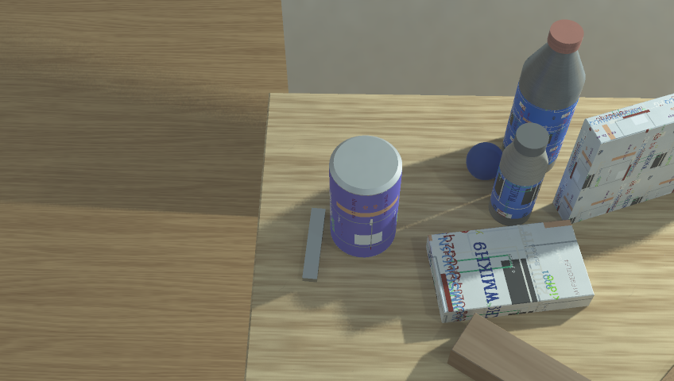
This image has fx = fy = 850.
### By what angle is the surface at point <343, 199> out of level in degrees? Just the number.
90

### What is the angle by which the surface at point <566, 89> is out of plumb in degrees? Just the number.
24

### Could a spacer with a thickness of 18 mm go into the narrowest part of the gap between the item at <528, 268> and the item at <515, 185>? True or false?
False

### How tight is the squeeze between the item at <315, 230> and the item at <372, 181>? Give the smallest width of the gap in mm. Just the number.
7

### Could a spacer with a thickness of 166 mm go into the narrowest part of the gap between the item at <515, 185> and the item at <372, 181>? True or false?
False

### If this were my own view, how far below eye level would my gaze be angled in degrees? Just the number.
57

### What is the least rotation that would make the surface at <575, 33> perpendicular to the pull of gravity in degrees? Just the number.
0

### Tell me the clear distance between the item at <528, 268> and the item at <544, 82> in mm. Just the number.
70

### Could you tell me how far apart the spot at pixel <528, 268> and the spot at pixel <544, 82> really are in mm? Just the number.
176

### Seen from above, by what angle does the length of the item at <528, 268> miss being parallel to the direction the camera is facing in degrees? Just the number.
83

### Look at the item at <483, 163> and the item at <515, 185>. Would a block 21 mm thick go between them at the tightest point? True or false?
False

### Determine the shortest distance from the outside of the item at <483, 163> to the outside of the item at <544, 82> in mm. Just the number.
7

